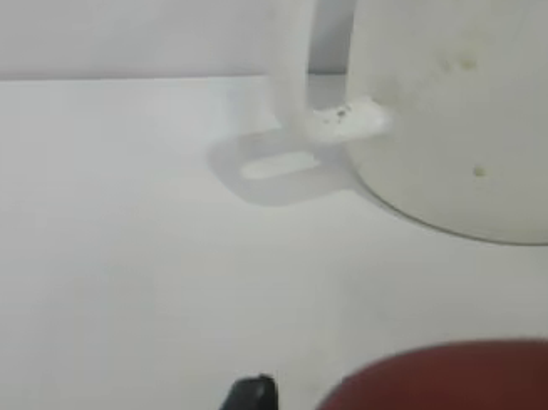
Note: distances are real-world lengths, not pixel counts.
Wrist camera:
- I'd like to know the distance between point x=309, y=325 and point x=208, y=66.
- approx 14.0 centimeters
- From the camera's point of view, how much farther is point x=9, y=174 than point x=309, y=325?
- My estimate is 5.3 centimeters.
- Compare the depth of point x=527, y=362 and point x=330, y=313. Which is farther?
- Point x=330, y=313 is farther.
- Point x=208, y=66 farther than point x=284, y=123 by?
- The gap is 9.2 centimeters.
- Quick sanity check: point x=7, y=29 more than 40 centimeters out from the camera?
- No.
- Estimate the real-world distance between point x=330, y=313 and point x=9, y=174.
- Approximately 10.5 centimeters.
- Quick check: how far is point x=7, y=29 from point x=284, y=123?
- They're about 12.6 centimeters apart.
